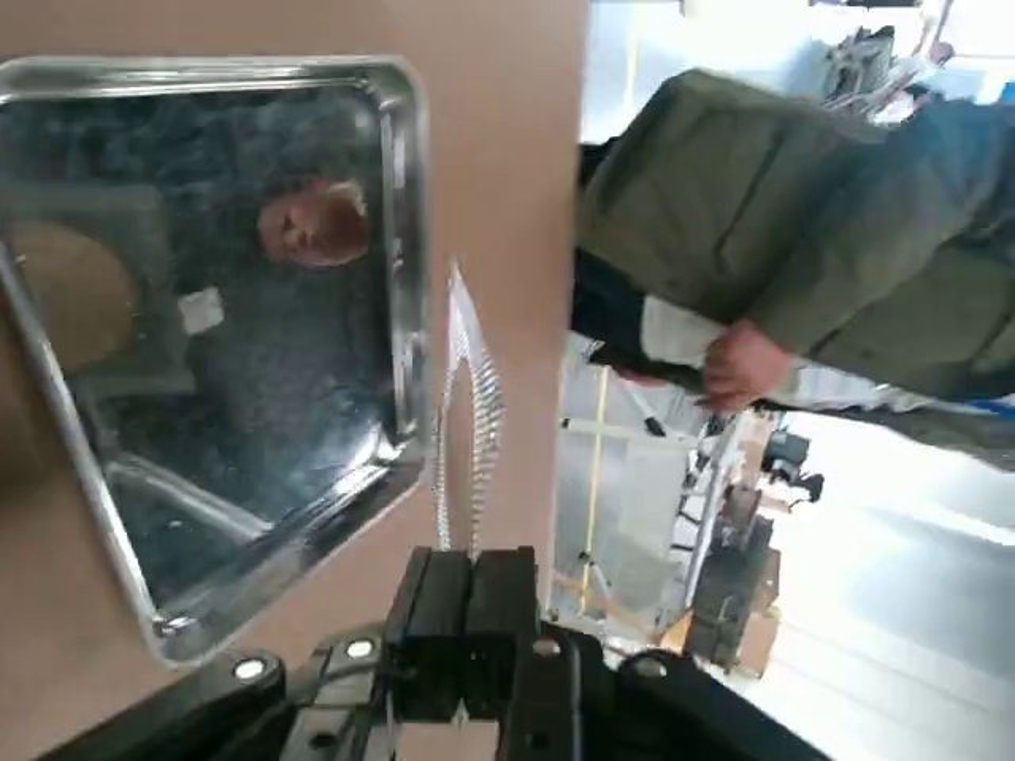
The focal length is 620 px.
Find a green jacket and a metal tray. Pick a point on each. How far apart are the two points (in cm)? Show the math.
Green jacket: pixel (858, 238), depth ≈ 56.7 cm
Metal tray: pixel (241, 432), depth ≈ 30.5 cm
Gap in the image plane ≈ 48.5 cm
Depth gap = 56.7 − 30.5 = 26.2 cm
Straight-line distance = √(gap in the image plane² + depth gap²) = √(48.5² + 26.2²) = 55.1 cm
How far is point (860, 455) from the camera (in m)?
5.205
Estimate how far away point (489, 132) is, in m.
0.411
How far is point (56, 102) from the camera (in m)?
0.200
